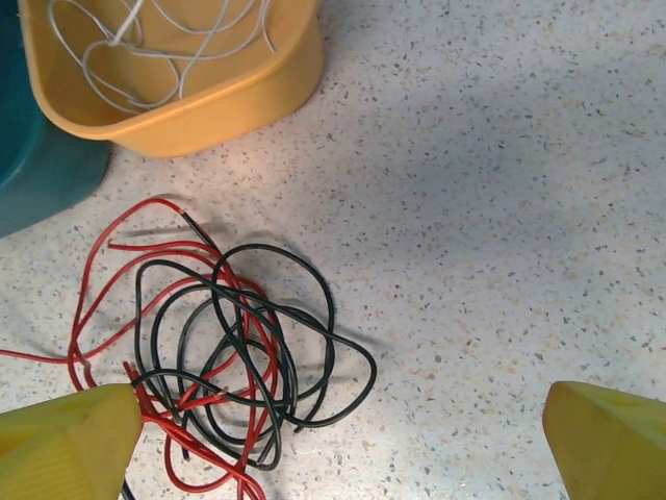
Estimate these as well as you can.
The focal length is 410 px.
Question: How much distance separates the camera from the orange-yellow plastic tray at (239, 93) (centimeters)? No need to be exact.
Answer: I'd estimate 20 cm.

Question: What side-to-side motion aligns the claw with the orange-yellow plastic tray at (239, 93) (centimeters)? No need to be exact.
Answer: For the orange-yellow plastic tray at (239, 93): 5 cm to the left.

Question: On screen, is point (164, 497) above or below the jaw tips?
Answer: Point (164, 497) appears below the jaw tips in the photo.

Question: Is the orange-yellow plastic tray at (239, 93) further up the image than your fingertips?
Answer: Yes.

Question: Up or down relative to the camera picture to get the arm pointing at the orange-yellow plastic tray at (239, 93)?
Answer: Up in the wrist-cam view.

